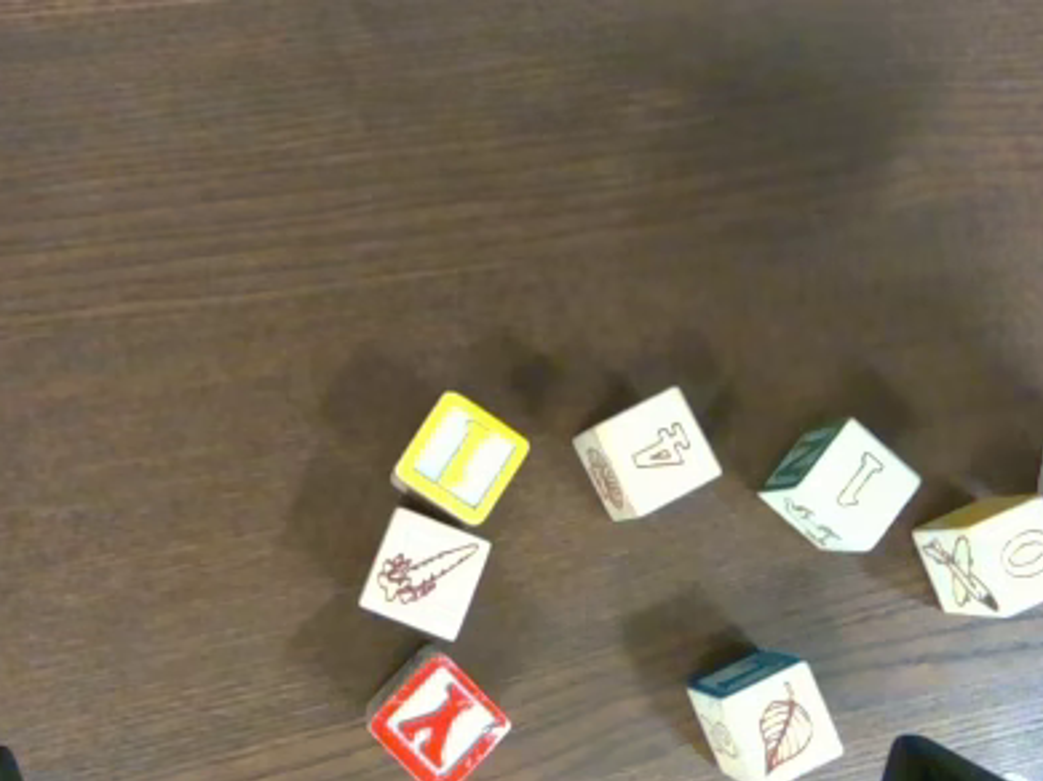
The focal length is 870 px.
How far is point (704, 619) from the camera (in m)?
0.288
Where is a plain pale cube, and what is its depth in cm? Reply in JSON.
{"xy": [996, 552], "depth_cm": 26.9}
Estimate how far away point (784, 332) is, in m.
0.301
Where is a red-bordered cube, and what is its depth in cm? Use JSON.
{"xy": [437, 720], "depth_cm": 24.5}
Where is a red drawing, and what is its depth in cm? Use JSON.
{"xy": [399, 571], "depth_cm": 24.8}
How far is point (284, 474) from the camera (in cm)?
27.7
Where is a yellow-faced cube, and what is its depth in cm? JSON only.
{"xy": [461, 464], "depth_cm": 25.2}
